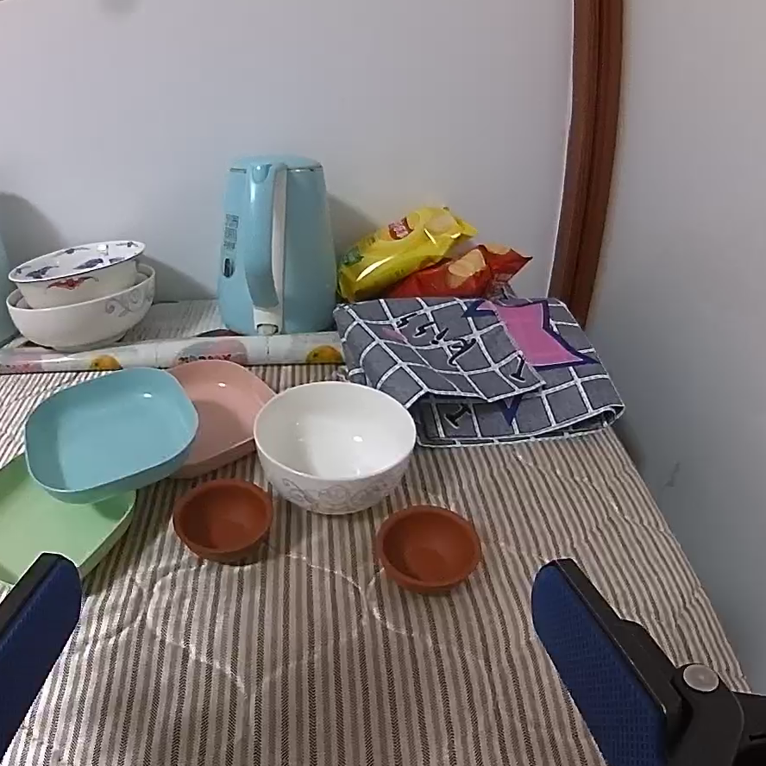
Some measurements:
Edge to edge, how wide is the patterned bowl located at (337, 444) (centimetres)? Number only. -> 11.8
Compute the depth of the small brown bowl located at (428, 549) in camera coordinates. Answer in centimetres. Number only. -> 36.9
Does the pink plate located at (227, 393) or the patterned bowl located at (337, 444) sit farther from the camera? -> pink plate
